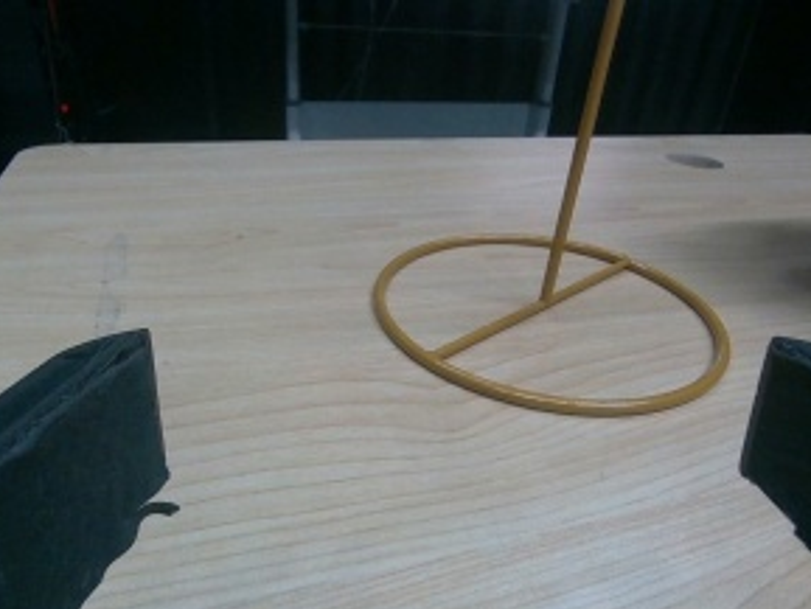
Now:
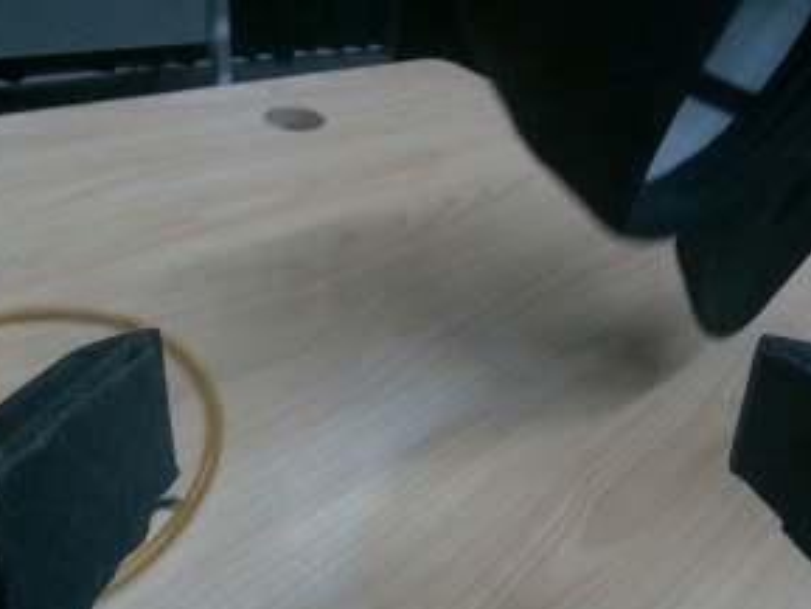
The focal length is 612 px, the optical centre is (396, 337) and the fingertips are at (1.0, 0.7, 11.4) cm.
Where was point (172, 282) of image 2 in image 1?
[635, 241]
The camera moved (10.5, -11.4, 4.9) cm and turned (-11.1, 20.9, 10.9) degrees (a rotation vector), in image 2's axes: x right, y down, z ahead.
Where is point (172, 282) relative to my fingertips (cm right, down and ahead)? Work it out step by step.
Match in image 1: (635, 241)
Lens distortion: small
With the camera's turn undone = (635, 241) rotated by (11.1, -20.9, -10.9) degrees = (374, 101)
Disparity in x = 374 - 172 = 202 px
Pixels from centre = 374 - 396 = -22 px
Depth = (focal length × move right - pixels from centre × move ahead) / disparity = (612 × 10.5 - (-22) × 4.9) / 202 = (6426 - (-107.8)) / 202 = 6533.8 / 202 = 32.3 cm
Right of the camera = (x - centre x) × depth / focal length = (172 - 396) × 32.3 / 612 = -11.8 cm
Down from the camera = (y - centre y) × depth / focal length = (282 - 337) × 32.3 / 612 = -2.9 cm
From the fingertips = (right, down, depth) - fingertips = (-11.8, -2.9, 32.3) - (1.0, 0.7, 11.4) = (-12.8, -3.6, 20.9) cm
Is that point where the fingertips would close? no
